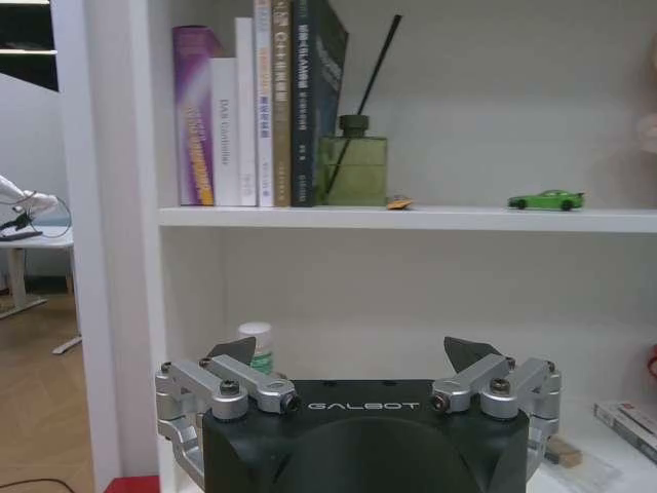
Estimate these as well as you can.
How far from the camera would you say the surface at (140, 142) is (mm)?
Around 414 millimeters.
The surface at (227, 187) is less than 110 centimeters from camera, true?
Yep
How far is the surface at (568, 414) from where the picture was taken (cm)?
Depth: 66.4 centimeters.
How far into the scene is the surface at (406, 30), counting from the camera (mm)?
611 millimeters from the camera.
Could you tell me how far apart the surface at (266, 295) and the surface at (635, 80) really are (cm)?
The distance is about 67.4 centimeters.
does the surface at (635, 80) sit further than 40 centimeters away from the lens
Yep
